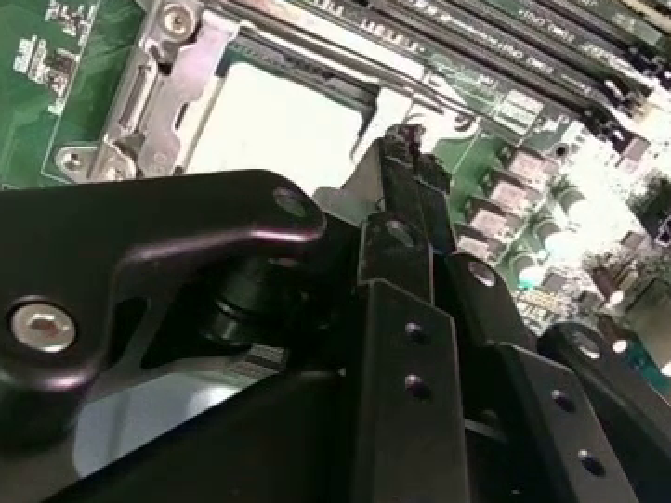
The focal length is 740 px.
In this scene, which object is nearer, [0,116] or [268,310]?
[268,310]

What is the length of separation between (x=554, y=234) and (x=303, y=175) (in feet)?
0.258

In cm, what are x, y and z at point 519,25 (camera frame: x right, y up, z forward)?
(4.8, 5.9, 18.9)

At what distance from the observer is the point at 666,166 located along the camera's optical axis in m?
0.220

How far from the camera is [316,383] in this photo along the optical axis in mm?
88

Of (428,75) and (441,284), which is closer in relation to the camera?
(441,284)

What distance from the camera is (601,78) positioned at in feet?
0.650

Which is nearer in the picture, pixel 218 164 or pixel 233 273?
pixel 233 273

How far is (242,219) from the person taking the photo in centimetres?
10.1

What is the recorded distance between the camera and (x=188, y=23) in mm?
179

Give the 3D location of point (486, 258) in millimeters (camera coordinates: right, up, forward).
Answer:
(48, -2, 234)

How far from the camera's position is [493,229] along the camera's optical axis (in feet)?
0.723

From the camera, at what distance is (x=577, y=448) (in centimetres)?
8.4

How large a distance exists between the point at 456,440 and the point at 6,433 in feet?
0.146

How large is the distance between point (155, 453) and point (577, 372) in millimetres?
67

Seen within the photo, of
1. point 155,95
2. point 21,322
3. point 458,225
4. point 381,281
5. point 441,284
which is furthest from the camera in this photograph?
point 458,225

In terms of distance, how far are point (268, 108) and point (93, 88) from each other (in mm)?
47

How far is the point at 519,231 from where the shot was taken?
230mm

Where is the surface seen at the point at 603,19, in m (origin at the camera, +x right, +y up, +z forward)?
(0.070, 0.061, 0.190)

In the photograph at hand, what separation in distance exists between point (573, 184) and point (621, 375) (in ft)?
0.392

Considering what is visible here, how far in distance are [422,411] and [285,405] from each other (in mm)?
15

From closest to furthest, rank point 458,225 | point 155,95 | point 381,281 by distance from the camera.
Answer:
point 381,281 < point 155,95 < point 458,225

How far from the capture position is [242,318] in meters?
0.107
